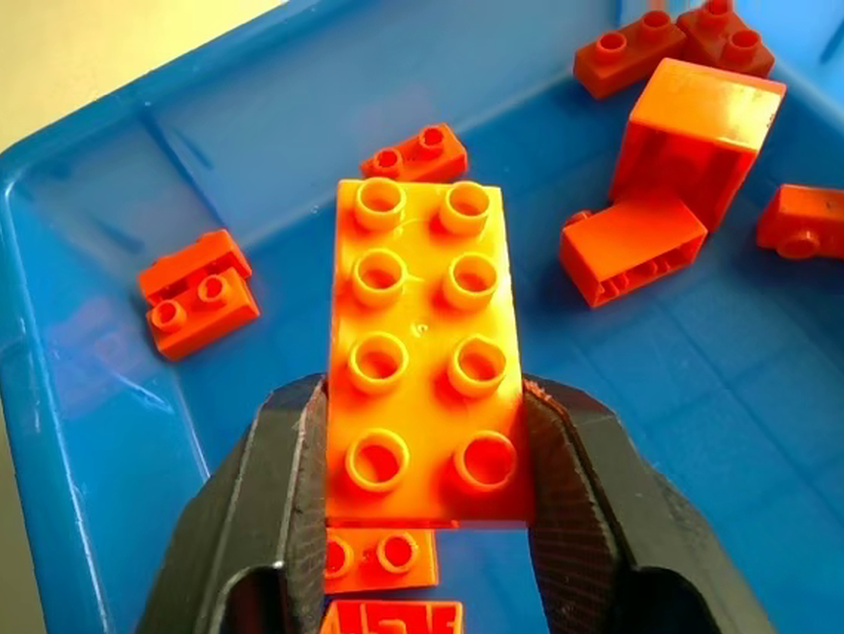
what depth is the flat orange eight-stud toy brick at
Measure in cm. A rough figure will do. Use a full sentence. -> The camera depth at the flat orange eight-stud toy brick is 9 cm.
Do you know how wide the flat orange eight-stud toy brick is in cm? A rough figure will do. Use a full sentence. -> A gripper closing on the flat orange eight-stud toy brick needs an opening of about 3 cm.
